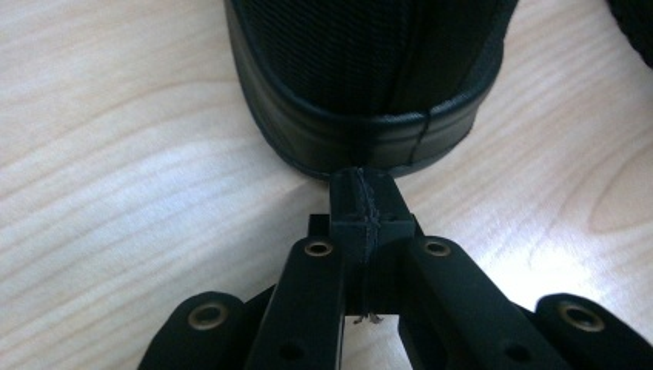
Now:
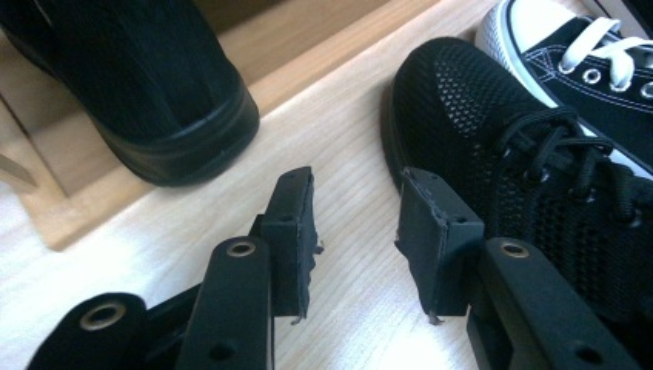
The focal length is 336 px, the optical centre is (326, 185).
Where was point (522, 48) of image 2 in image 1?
out of view
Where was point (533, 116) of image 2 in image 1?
out of view
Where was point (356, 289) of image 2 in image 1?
[536, 111]
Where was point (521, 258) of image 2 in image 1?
on the gripper
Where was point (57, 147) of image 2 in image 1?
out of view
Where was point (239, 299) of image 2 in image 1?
on the gripper
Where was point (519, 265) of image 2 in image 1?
on the gripper
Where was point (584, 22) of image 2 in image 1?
out of view
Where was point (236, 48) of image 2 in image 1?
out of view
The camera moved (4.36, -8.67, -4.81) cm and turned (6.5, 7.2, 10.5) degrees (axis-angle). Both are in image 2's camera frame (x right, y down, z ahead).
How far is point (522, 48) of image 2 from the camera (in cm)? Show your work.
In image 1: out of view, so can't triangulate
Depth by eye: about 23.0 cm
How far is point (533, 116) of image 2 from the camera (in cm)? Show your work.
In image 1: out of view, so can't triangulate
Depth by eye: about 15.1 cm
